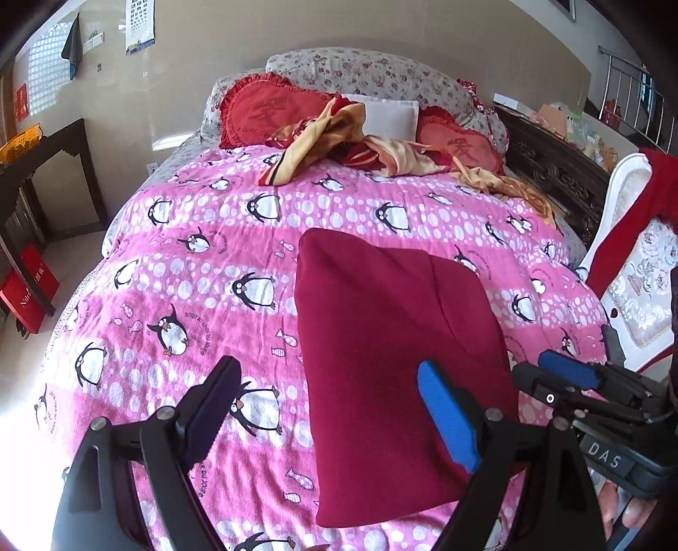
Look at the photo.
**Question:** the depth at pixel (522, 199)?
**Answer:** 53.9 cm

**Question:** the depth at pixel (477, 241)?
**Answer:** 35.5 cm

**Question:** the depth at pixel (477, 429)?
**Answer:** 6.3 cm

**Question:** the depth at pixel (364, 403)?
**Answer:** 16.9 cm

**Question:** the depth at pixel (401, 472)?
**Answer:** 14.0 cm

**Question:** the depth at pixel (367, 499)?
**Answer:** 13.0 cm

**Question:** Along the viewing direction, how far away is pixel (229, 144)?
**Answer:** 70.6 cm

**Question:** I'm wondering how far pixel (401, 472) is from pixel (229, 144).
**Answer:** 90.5 cm

